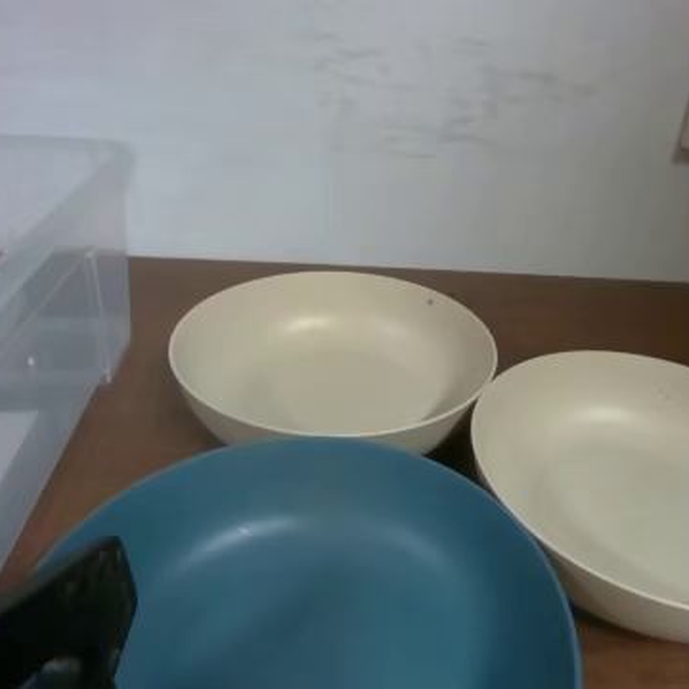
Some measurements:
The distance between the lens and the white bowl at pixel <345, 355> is forty-six centimetres.
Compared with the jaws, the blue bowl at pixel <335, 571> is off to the left.
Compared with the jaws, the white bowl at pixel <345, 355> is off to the left.
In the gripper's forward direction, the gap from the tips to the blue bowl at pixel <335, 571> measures fourteen centimetres.
